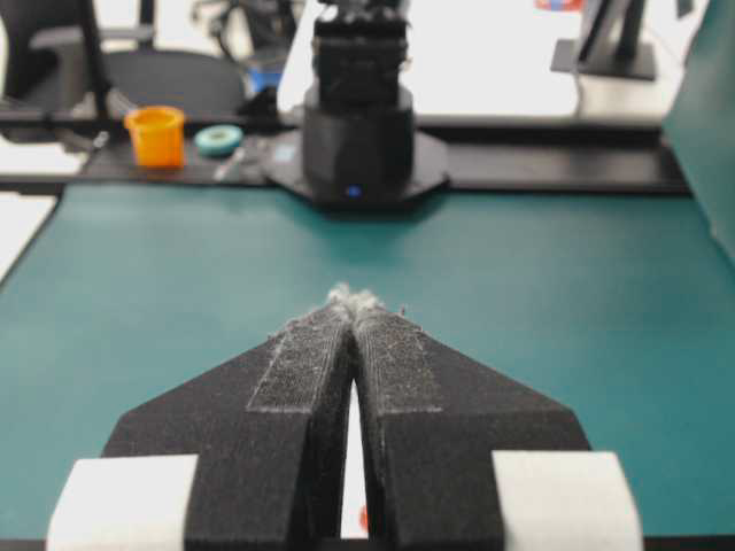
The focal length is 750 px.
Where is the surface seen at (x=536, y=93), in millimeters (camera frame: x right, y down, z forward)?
(271, -301, 1165)

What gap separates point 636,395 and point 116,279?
47.3cm

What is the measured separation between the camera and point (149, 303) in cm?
67.5

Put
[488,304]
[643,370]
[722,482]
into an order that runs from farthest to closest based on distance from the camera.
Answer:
[488,304]
[643,370]
[722,482]

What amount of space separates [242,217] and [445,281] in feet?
0.82

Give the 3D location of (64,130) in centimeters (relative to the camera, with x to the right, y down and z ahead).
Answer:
(-41.8, -21.9, 104.7)

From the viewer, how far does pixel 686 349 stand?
0.62 meters

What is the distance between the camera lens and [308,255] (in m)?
0.75

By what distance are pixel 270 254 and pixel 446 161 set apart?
27.6 centimetres

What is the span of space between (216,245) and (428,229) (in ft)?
0.74

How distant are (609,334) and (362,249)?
25.7 cm

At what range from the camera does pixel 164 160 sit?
927 millimetres

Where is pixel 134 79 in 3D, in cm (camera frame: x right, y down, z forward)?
(-54.8, -49.7, 179.5)

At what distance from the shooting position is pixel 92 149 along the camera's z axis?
97.8 cm

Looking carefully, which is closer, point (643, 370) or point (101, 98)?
point (643, 370)

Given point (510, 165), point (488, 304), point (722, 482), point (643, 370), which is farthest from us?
point (510, 165)

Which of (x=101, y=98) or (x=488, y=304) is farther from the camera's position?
(x=101, y=98)

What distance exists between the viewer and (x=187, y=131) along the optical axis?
102.8cm

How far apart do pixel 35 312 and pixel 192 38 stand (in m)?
2.35

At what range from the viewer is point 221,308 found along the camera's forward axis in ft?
2.20

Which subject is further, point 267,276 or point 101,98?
point 101,98

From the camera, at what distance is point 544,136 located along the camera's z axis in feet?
3.38

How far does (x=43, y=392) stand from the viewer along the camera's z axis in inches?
22.49
